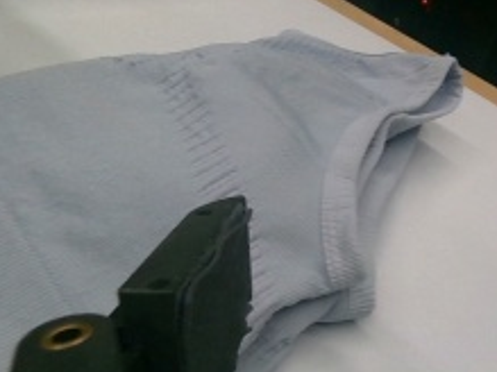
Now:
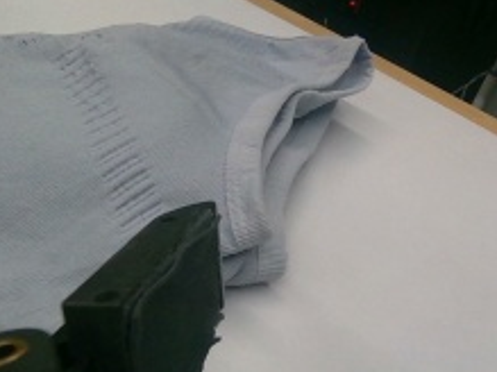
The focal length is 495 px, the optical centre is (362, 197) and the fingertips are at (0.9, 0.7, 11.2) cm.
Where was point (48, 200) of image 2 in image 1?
[153, 232]
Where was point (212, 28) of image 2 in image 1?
[303, 44]
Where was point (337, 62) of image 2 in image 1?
[427, 81]
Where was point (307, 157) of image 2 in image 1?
[394, 183]
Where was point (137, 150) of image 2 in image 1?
[237, 182]
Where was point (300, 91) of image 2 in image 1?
[392, 115]
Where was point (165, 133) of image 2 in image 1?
[264, 163]
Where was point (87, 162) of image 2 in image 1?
[190, 193]
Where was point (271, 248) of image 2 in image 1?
[364, 288]
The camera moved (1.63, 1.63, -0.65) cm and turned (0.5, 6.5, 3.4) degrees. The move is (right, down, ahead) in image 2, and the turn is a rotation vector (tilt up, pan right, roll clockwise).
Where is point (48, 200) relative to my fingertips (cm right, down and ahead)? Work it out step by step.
In image 1: (153, 232)
Lens distortion: small
Corrected for the turn = (153, 232) rotated by (-0.5, -6.5, -3.4) degrees = (86, 253)
Parallax in y = 253 − 200 = 53 px
Pixels from centre = 253 − 197 = 56 px
Depth = (focal length × move down − pixels from centre × move ahead) / parallax = (495 × 1.63 − 56 × (-0.65)) / 53 = (806.85 − (-36.4)) / 53 = 843.25 / 53 = 15.9 cm
Right of the camera = (x − centre x) × depth / focal length = (48 − 362) × 15.9 / 495 = -10.1 cm
Down from the camera = (y − centre y) × depth / focal length = (200 − 197) × 15.9 / 495 = 0.1 cm
From the fingertips = (right, down, depth) − fingertips = (-10.1, 0.1, 15.9) − (0.9, 0.7, 11.2) = (-11.0, -0.6, 4.7) cm
Between the fingers? no
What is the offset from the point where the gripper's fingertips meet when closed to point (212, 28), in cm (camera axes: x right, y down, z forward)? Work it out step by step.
In image 1: (303, 44)
Lens distortion: small
Corrected for the turn = (303, 44) rotated by (-0.5, -6.5, -3.4) degrees = (236, 51)
Parallax in x = 236 − 212 = 24 px
Pixels from centre = 236 − 362 = -126 px
Depth = (focal length × move right − pixels from centre × move ahead) / parallax = (495 × 1.63 − (-126) × (-0.65)) / 24 = (806.85 − 81.9) / 24 = 724.95 / 24 = 30.2 cm
Right of the camera = (x − centre x) × depth / focal length = (212 − 362) × 30.2 / 495 = -9.2 cm
Down from the camera = (y − centre y) × depth / focal length = (28 − 197) × 30.2 / 495 = -10.3 cm
From the fingertips = (right, down, depth) − fingertips = (-9.2, -10.3, 30.2) − (0.9, 0.7, 11.2) = (-10.1, -11.0, 19.0) cm
Between the fingers? no
